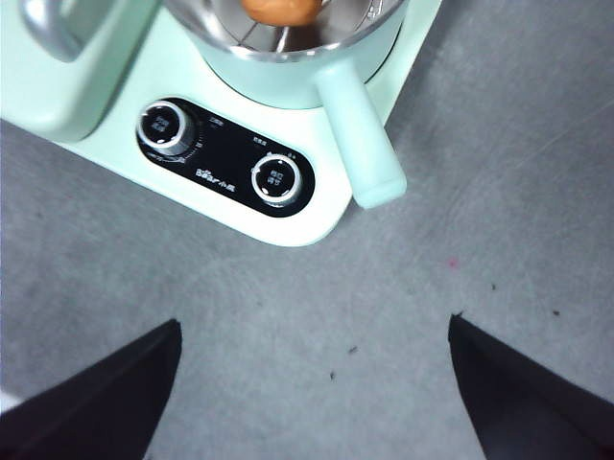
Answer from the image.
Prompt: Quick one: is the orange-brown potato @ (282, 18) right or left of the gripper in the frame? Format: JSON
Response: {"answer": "left"}

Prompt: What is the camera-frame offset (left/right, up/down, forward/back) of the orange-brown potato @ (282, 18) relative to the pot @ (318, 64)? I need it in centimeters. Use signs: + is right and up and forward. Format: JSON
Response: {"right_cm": -2.0, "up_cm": 2.5, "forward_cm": 0.2}

